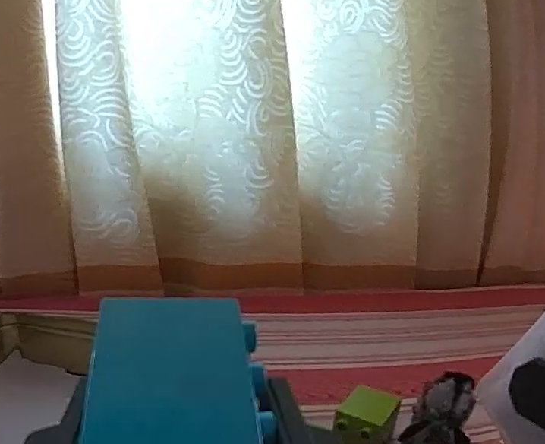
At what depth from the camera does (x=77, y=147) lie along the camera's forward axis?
428mm

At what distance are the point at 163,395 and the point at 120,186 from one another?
1.265ft

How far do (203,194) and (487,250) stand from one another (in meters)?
0.388

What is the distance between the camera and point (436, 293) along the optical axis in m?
0.560

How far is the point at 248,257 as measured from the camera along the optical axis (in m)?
0.513

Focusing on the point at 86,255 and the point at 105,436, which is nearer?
the point at 105,436

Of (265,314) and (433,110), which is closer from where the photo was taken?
(265,314)

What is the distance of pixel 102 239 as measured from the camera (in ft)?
1.517

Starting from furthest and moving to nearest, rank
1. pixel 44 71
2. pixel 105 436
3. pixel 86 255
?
pixel 86 255, pixel 44 71, pixel 105 436

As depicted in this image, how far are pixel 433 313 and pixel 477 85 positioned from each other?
11.04 inches

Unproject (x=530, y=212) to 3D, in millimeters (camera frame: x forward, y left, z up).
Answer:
(585, -369, 23)

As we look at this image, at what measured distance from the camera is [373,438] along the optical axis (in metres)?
0.243

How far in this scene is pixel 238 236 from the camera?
503mm

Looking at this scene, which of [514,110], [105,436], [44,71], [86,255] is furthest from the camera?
[514,110]

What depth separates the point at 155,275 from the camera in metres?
0.493

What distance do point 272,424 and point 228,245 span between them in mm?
415

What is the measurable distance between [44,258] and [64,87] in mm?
187

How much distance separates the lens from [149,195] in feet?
1.639

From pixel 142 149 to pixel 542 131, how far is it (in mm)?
526

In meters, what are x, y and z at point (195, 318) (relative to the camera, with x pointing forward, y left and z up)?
(0.115, 0.019, -0.024)

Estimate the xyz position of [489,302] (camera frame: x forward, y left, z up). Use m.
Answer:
(0.543, -0.283, -0.093)

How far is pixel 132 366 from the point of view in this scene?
0.098m

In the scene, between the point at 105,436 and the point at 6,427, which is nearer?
the point at 105,436
